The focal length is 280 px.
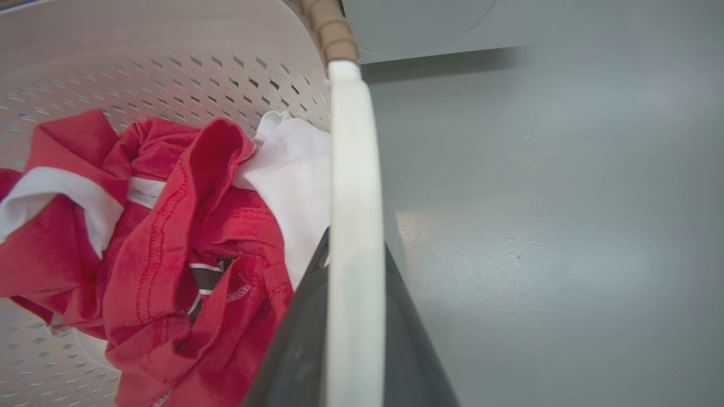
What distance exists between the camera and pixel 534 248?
0.640 feet

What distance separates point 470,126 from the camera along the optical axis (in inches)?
8.59

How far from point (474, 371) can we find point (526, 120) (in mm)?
188

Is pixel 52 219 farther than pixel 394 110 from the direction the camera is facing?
No

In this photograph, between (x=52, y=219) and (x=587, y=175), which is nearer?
(x=52, y=219)

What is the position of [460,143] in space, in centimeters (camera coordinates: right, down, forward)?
(7.6, -6.4, 21.7)

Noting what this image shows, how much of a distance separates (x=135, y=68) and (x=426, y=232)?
0.744 ft

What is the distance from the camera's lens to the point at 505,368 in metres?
0.185

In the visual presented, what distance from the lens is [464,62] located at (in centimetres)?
22.6

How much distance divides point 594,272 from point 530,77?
155 mm

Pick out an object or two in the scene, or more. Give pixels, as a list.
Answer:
- white handle (351, 169)

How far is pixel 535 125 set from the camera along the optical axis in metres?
0.209

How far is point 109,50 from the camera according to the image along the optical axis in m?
0.163

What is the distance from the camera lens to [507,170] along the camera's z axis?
207mm

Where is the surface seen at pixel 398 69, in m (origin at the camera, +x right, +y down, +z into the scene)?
(0.031, -0.134, 0.237)

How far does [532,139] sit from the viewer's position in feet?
0.682

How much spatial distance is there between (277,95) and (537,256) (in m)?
0.206
